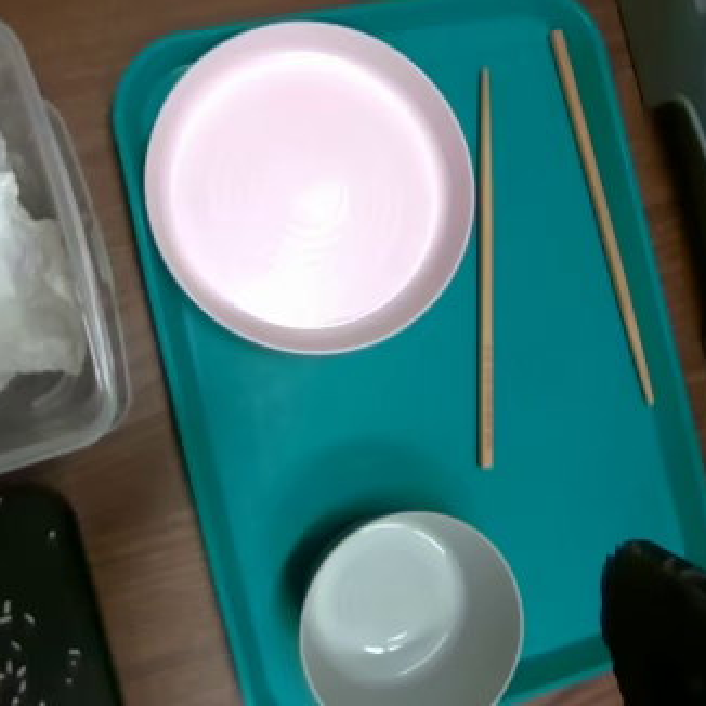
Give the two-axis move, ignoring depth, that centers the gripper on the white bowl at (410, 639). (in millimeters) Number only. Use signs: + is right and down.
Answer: (80, 269)
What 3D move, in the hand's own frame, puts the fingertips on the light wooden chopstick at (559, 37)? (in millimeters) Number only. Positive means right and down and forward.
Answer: (182, -37, 404)
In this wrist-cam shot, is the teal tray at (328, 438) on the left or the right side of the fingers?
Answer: right
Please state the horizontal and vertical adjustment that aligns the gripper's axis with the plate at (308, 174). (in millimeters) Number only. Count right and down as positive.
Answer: (22, 33)
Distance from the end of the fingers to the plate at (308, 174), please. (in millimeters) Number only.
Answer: 335
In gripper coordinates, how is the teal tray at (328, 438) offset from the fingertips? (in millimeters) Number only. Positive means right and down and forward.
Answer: (33, 168, 262)
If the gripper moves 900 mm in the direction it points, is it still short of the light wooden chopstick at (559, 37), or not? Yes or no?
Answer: No
